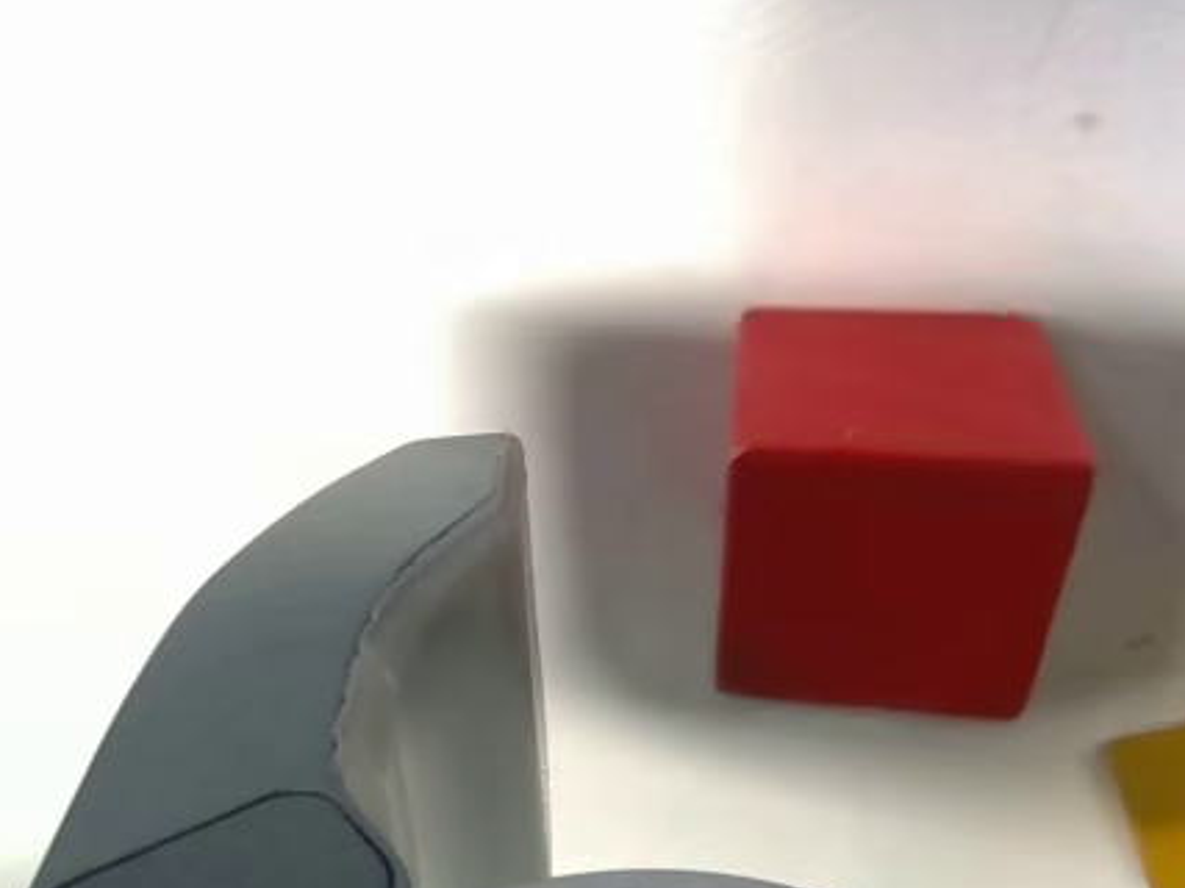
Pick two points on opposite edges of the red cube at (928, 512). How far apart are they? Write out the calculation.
Real span ≈ 3.8 cm
Opposite edges: (729, 499), (1083, 523)
Apparent span = √((1083 − 729)² + (523 − 499)²) = 355 px
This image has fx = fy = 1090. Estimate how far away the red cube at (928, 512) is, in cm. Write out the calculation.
Distance = focal length × real span ÷ apparent span = 1090 × 3.8 ÷ 355 = 11.7 cm
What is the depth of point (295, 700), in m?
0.082
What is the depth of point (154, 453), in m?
0.194
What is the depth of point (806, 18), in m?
0.133
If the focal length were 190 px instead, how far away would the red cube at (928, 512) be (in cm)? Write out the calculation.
Distance = focal length × real span ÷ apparent span = 190 × 3.8 ÷ 355 = 2.0 cm
